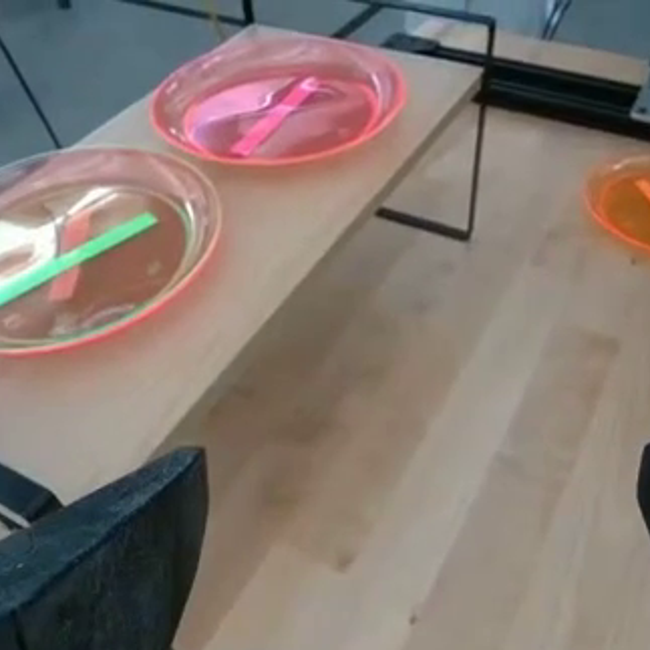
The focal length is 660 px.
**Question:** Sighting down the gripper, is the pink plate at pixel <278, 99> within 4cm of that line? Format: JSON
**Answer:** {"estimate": false}

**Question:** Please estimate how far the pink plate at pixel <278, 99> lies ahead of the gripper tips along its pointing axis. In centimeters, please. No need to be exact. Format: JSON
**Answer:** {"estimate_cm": 36}

